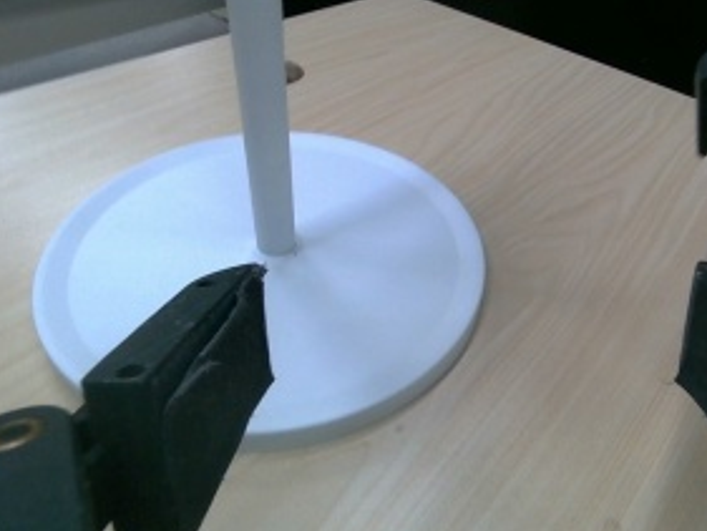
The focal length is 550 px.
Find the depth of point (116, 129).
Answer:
That's 14.7in.
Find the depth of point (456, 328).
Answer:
That's 9.4in.
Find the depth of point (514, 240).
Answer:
That's 11.8in.
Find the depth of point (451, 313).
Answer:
That's 9.7in.
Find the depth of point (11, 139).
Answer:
That's 14.3in.
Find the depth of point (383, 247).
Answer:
That's 11.0in.
